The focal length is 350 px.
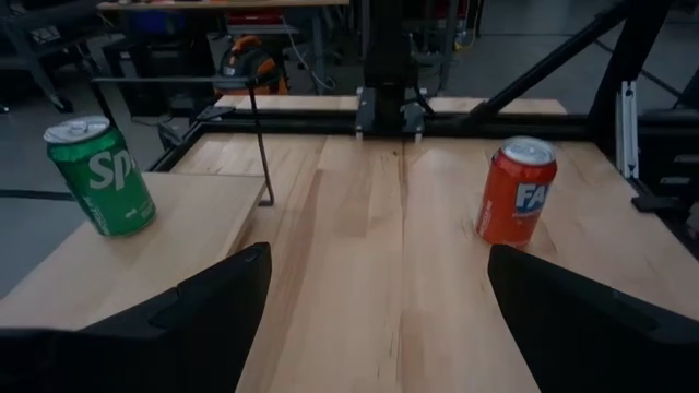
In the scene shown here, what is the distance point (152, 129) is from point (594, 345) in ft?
9.823

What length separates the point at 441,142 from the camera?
64.1cm

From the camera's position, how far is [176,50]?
96.42 inches

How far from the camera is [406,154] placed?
610mm

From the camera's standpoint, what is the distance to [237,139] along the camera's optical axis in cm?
67.4

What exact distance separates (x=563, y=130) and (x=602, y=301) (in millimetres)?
670

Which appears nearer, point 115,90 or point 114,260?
point 114,260

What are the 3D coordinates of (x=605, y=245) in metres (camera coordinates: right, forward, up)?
(0.312, 0.431, -0.056)

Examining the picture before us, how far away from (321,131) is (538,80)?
1.255 feet

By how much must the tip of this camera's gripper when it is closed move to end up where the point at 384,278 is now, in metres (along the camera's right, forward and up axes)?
(0.027, 0.289, -0.070)

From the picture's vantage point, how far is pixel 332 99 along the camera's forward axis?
2.575 ft

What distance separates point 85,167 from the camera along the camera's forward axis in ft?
1.098

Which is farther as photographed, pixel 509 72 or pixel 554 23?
pixel 554 23

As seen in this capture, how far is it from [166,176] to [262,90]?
1804 millimetres

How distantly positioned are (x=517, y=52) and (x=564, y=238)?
396.4 centimetres

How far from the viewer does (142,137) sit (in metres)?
2.506

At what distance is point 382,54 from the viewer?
55.6 cm

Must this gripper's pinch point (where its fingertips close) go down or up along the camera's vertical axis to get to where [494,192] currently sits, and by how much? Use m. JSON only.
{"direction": "up", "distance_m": 0.027}

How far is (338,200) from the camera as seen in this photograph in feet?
1.687

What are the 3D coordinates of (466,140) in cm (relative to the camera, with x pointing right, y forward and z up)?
(21.0, 64.5, 10.9)

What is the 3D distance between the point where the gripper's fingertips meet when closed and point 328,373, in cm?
25.0

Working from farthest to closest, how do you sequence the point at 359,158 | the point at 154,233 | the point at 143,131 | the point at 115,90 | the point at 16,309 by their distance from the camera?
the point at 115,90 → the point at 143,131 → the point at 359,158 → the point at 154,233 → the point at 16,309

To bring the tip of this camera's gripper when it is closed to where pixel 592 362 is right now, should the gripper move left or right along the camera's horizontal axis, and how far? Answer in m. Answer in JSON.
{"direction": "right", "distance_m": 0.037}

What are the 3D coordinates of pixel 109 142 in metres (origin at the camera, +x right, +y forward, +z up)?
(-0.237, 0.343, 0.056)

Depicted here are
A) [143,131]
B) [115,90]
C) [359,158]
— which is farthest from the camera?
[115,90]

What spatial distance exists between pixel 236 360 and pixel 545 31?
5.270m

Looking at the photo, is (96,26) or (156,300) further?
(96,26)
